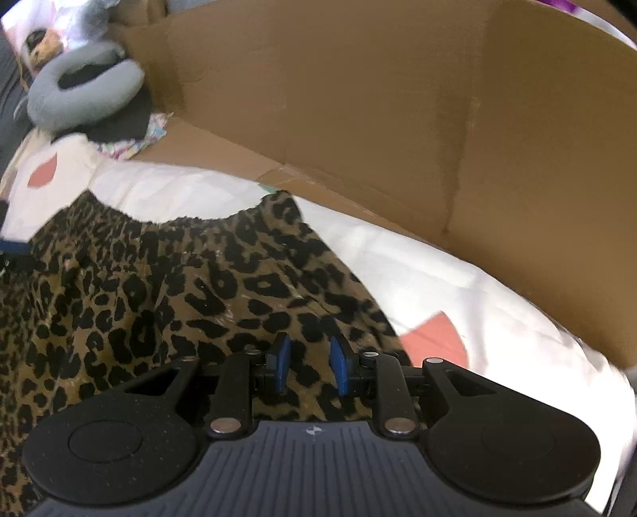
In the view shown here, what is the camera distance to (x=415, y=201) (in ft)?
0.761

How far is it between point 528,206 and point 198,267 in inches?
9.05

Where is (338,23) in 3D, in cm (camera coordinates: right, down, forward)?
(1.6, -19.5, 17.3)

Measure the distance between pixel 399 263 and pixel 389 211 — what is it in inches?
2.39

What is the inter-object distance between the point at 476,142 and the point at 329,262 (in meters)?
0.129

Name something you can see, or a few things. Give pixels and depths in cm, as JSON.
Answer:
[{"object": "leopard-print garment", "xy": [167, 278], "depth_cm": 19.8}]

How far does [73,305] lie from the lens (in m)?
0.189

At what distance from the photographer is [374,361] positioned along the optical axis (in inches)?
3.64

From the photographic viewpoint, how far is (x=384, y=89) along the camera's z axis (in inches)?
7.35

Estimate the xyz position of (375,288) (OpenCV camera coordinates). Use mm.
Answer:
(42, 13, 214)

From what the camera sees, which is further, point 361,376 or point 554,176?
point 554,176

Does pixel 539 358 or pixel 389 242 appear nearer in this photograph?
pixel 539 358

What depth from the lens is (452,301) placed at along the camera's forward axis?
0.199 meters

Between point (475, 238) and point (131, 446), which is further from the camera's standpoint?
point (475, 238)

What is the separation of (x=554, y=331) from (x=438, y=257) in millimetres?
117

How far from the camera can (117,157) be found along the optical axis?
388mm

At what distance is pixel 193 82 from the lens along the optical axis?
0.376 m

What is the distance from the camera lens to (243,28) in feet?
0.784
